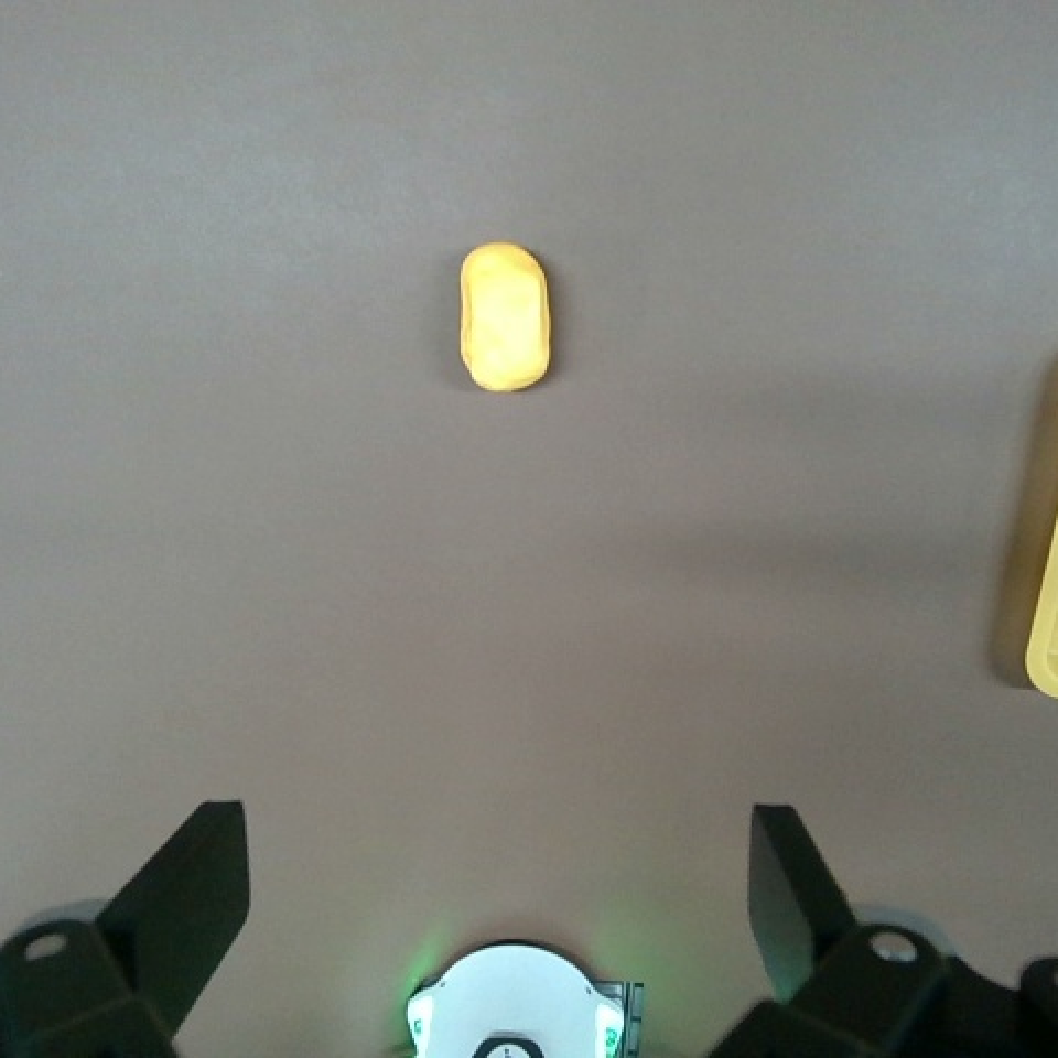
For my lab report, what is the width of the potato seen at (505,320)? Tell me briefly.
Maybe 5.8 centimetres.
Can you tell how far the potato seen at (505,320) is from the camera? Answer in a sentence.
The potato seen at (505,320) sits about 52.2 centimetres away.
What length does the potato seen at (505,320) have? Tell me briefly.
About 9.1 centimetres, I think.
